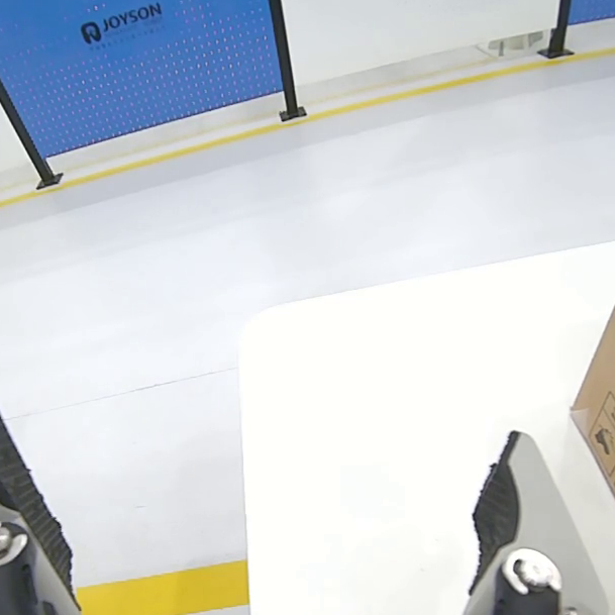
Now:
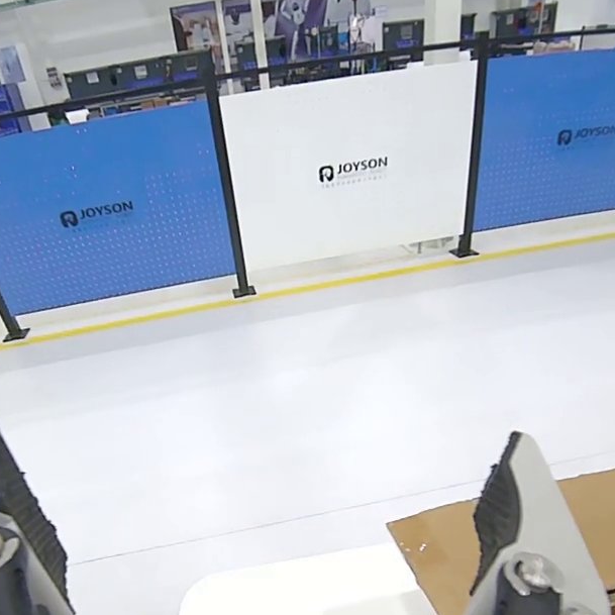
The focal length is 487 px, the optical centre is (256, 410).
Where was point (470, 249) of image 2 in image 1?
[563, 48]
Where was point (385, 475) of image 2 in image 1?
[455, 295]
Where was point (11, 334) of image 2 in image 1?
[44, 180]
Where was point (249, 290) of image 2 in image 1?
[299, 111]
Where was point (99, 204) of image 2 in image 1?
[123, 11]
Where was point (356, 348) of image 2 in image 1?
[424, 166]
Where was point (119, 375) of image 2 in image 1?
[160, 212]
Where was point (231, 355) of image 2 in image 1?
[280, 183]
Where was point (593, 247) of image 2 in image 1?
out of view
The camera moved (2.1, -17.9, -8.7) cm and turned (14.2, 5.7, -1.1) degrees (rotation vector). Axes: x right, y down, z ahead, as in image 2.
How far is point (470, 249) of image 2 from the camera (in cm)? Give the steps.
Match in image 1: (563, 48)
Lens distortion: too large to triangulate
Depth ≈ 306.3 cm
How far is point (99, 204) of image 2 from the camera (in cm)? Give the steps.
Match in image 1: (123, 11)
Lens distortion: too large to triangulate
Depth ≈ 257.2 cm
